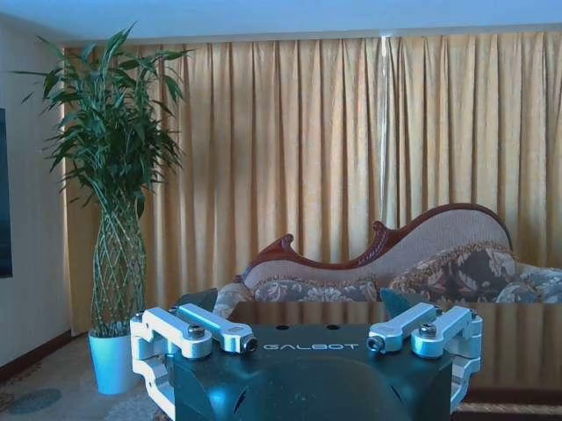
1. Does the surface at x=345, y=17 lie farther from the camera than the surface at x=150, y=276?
no
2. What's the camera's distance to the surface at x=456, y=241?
202 centimeters
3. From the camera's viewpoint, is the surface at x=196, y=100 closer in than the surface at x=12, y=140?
no
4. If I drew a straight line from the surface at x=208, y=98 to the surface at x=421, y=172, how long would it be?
176 centimeters
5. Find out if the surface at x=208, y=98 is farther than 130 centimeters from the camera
yes
